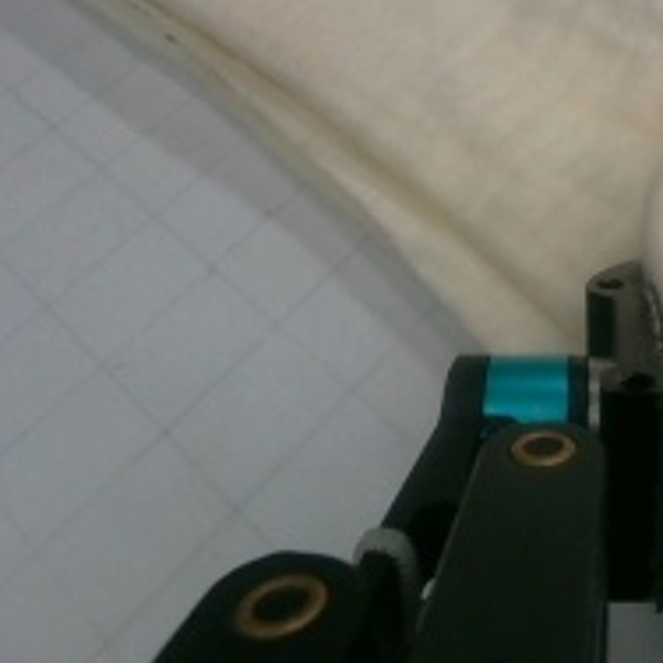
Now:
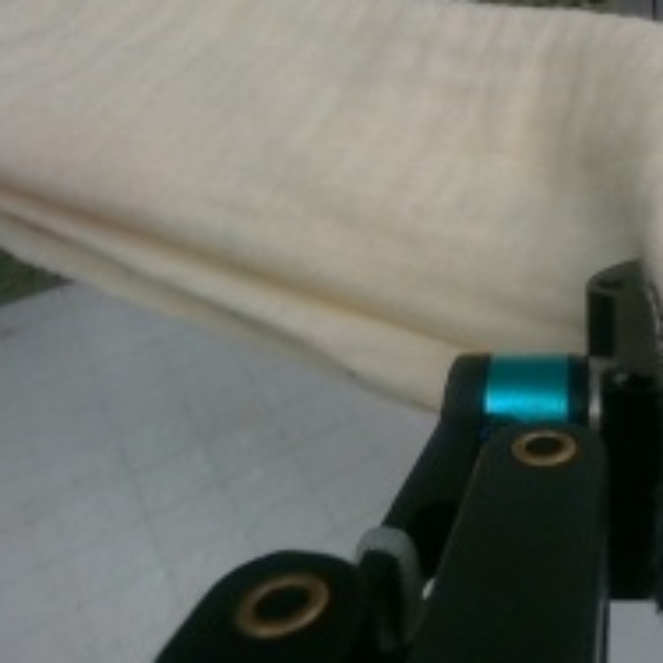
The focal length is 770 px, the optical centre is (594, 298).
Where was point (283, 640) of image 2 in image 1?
on the gripper
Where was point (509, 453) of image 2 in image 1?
on the gripper
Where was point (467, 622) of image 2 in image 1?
on the gripper
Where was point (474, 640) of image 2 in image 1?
on the gripper
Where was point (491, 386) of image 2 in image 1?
on the gripper
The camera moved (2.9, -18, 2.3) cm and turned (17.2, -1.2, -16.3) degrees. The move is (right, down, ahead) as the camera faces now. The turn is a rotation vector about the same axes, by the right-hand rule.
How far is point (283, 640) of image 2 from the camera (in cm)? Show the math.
Match in image 1: it moves with the camera, so can't triangulate
Estimated depth ≈ 5.0 cm
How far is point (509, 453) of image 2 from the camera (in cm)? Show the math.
Match in image 1: it moves with the camera, so can't triangulate
Estimated depth ≈ 6.6 cm
